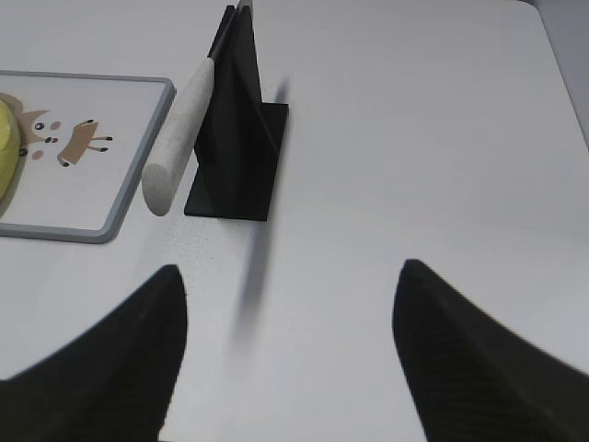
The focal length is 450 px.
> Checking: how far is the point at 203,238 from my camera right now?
From where the picture was taken, the point at 203,238 is about 0.406 m away.
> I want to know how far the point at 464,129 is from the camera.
The point at 464,129 has a depth from the camera of 0.471 m.
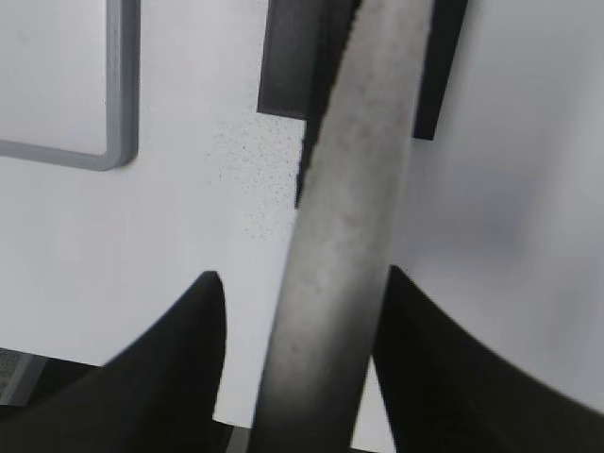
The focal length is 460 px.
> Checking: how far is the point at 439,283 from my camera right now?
From where the picture was taken, the point at 439,283 is about 0.230 m away.
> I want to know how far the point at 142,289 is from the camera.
The point at 142,289 has a depth from the camera of 0.247 m.
